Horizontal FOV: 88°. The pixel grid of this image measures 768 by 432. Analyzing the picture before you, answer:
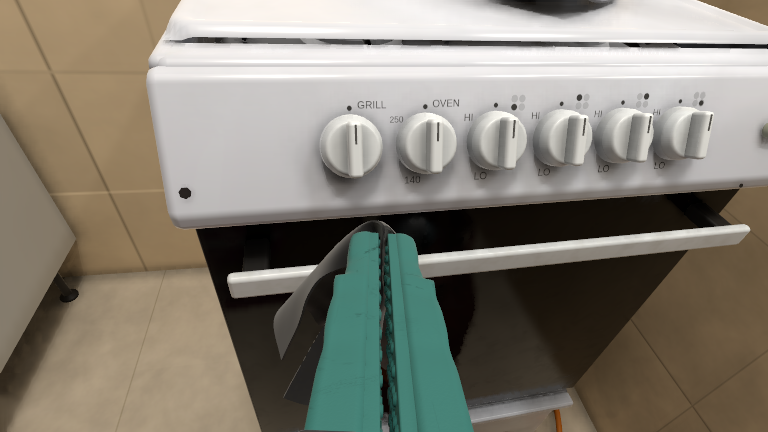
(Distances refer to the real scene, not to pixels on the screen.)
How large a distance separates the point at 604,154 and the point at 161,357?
1072mm

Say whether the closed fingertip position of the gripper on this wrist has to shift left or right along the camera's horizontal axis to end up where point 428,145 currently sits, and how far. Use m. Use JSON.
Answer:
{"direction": "right", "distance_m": 0.030}

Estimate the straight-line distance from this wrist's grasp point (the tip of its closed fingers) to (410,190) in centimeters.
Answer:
13.5

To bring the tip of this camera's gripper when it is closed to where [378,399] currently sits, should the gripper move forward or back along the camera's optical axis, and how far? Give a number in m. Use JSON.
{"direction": "back", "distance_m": 0.086}

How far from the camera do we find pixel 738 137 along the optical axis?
0.346 metres

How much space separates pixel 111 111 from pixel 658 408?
125.6 centimetres

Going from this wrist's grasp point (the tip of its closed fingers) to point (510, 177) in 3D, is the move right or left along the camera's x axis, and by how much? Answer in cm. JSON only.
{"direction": "right", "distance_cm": 9.9}

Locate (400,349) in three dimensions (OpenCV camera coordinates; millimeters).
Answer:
(4, 32, 97)

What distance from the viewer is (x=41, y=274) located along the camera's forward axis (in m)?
0.924

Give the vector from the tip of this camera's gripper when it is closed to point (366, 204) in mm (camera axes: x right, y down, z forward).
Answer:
(-12, -23, 126)

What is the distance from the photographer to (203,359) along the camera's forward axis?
100.1cm

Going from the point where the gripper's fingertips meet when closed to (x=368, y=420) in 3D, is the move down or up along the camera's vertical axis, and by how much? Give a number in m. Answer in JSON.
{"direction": "down", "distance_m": 0.024}

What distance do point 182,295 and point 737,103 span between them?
122.0 cm

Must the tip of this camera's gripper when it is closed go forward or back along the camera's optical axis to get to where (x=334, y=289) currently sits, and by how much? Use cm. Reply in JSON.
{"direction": "back", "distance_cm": 4.7}

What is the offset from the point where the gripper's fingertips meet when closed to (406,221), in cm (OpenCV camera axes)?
(2.1, -1.0, 19.3)

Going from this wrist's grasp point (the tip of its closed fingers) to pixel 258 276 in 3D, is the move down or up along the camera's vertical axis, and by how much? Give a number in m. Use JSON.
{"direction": "down", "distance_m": 0.031}

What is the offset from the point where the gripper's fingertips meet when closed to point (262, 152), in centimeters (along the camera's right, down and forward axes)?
(-8.0, -5.7, 10.1)

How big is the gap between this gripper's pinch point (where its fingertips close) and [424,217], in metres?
0.198

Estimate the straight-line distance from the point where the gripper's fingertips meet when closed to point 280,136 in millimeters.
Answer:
139

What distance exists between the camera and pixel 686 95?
0.324m
